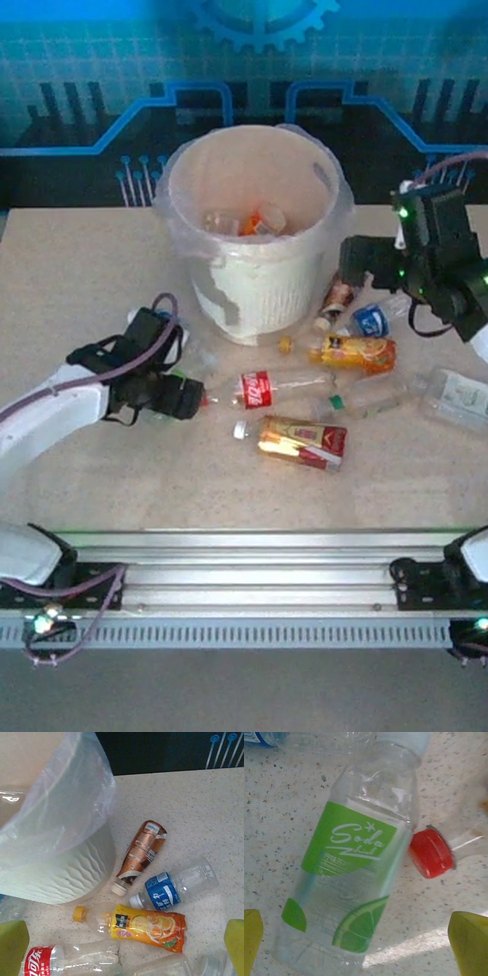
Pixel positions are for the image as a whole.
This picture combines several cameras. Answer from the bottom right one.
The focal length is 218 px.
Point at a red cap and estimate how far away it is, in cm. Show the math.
Location: (430, 853)
Endpoints: (418, 833), (442, 873)
Span in the image = sqrt((442 - 418)^2 + (873 - 833)^2) = 47 px
Physical span: about 2.8 cm
Depth = focal length * physical span / span in the image = 218 * 2.8 / 47 = 13.0 cm
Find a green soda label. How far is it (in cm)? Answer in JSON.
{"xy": [352, 876], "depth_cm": 11.4}
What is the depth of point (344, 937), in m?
0.115
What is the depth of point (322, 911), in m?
0.115
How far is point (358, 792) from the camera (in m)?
0.116
